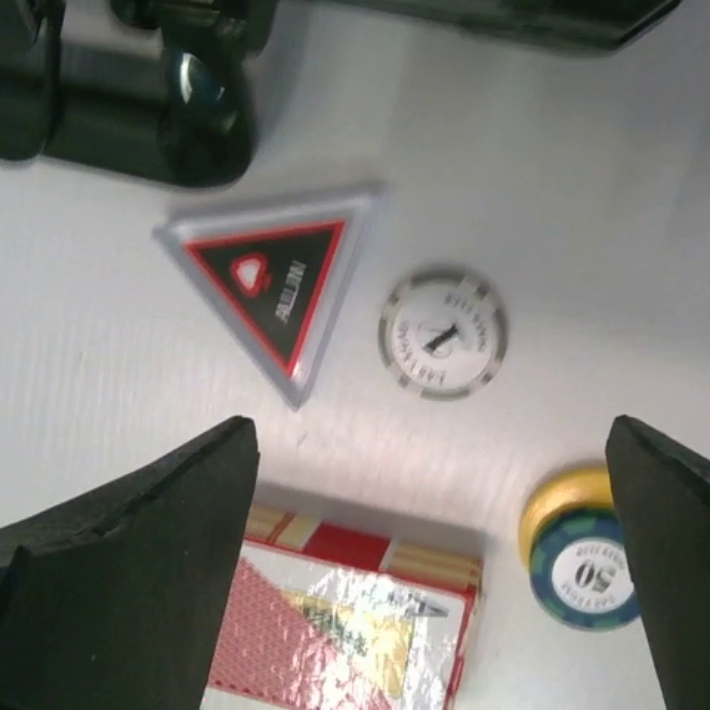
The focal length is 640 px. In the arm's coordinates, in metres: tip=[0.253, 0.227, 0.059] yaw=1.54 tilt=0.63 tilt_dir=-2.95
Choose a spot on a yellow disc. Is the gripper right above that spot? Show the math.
Yellow disc: at (579, 488)
Spot straight below the gripper: (460, 364)
Error right in the image ≈ 0.038 m
Error up in the image ≈ -0.038 m
Image right, in the arm's axes = (cos(yaw), sin(yaw)) = (cos(1.54), sin(1.54)) = (0.031, 1.000)
Image up, in the arm's axes = (-sin(yaw), cos(yaw)) = (-1.000, 0.031)
Move = error right * image right + error up * image up = 0.038 * (0.031, 1.000) + (-0.038) * (-1.000, 0.031) = (0.039, 0.037) m
New position = tip + move = (0.253, 0.227) + (0.039, 0.037) = (0.292, 0.264) m
Length of the move = sqrt(0.039^2 + 0.037^2) = 0.054 m
Lined up (within 0.02 m)? 0.054 >= 0.02, so no
